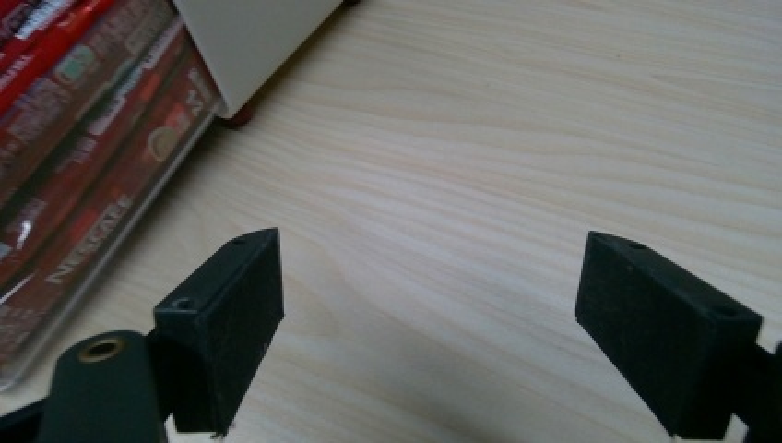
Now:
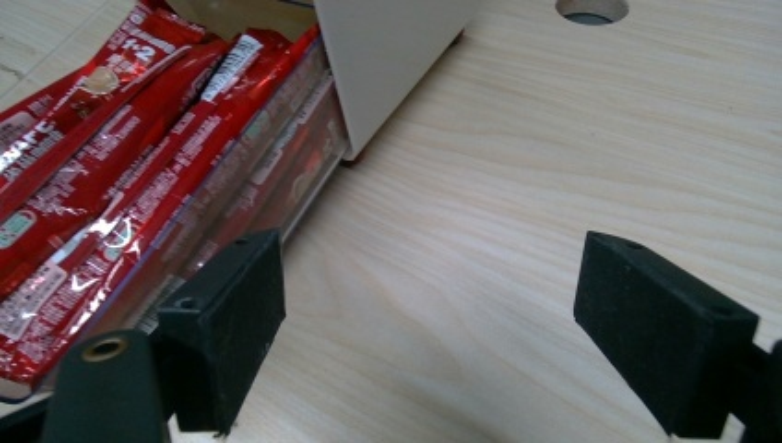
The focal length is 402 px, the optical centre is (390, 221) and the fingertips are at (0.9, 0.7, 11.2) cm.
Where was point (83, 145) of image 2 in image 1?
out of view
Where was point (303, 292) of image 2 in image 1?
[176, 259]
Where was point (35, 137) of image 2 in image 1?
out of view
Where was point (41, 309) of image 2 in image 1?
out of view
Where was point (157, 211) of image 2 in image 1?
out of view
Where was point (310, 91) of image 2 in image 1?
[156, 33]
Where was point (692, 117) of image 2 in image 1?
[582, 65]
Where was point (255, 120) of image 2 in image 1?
[71, 56]
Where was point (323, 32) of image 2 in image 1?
out of view
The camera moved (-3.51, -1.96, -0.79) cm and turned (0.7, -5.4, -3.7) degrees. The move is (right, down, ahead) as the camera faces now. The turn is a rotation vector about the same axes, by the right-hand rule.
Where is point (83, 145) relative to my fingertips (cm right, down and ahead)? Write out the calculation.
Match in image 1: out of view, so can't triangulate
Estimated depth ≈ 13.7 cm
Right of the camera = (x − centre x) × depth ÷ focal length = (83 − 390) × 13.7 ÷ 402 = -10.5 cm
Down from the camera = (y − centre y) × depth ÷ focal length = (145 − 221) × 13.7 ÷ 402 = -2.6 cm
From the fingertips = (right, down, depth) − fingertips = (-10.5, -2.6, 13.7) − (0.9, 0.7, 11.2) = (-11.4, -3.3, 2.5) cm
Would closing now pinch that exact spot? no
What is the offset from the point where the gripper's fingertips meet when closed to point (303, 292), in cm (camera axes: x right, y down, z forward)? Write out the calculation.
Match in image 1: (176, 259)
Lens distortion: small
Corrected for the turn = (176, 259) rotated by (-0.7, 5.4, 3.7) degrees = (220, 250)
Shift in x = 220 − 303 = -83 px
Pixels from centre = 220 − 390 = -170 px
Depth = (focal length × move right − pixels from centre × move ahead) ÷ shift = (402 × (-3.51) − (-170) × (-0.79)) ÷ (-83) = (-1411.02 − 134.3) ÷ (-83) = -1545.32 ÷ (-83) = 18.6 cm
Right of the camera = (x − centre x) × depth ÷ focal length = (303 − 390) × 18.6 ÷ 402 = -4.0 cm
Down from the camera = (y − centre y) × depth ÷ focal length = (292 − 221) × 18.6 ÷ 402 = 3.3 cm
From the fingertips = (right, down, depth) − fingertips = (-4.0, 3.3, 18.6) − (0.9, 0.7, 11.2) = (-4.9, 2.6, 7.4) cm
Would closing now pinch that exact spot? no
